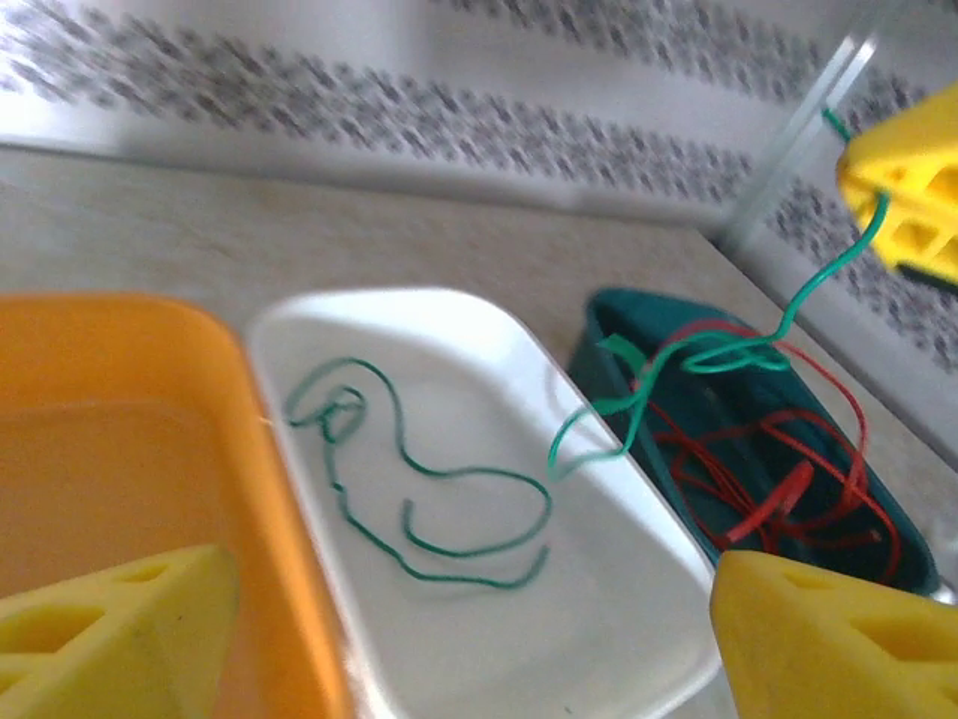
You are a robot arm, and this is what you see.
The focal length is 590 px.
To turn away from the orange tray at [138, 453], should the wrist camera pan left or right? Answer in JSON.
Answer: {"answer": "right"}
Which side edge of the image is the orange tray at [138, 453] not close to, left or right? Answer in JSON.
Answer: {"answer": "right"}
Where would you grab the teal tray at [704, 403], its right or left side, to pull it in toward the middle of the image? Answer in JSON.
Answer: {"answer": "left"}
Which side should I shove the teal tray at [704, 403] from, right or left, so it slides out of the frame across the closer side edge? Answer in JSON.
Answer: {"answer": "left"}
